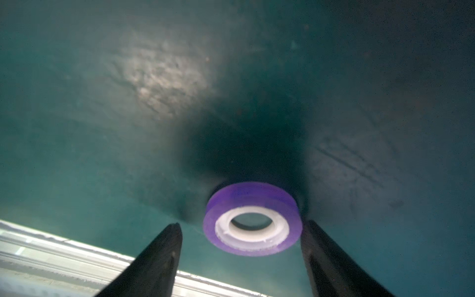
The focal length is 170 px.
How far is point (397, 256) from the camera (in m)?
0.11
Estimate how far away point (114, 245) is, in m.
0.12
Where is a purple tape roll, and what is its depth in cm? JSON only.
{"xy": [246, 197], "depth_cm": 8.0}
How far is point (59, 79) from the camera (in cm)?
6.1
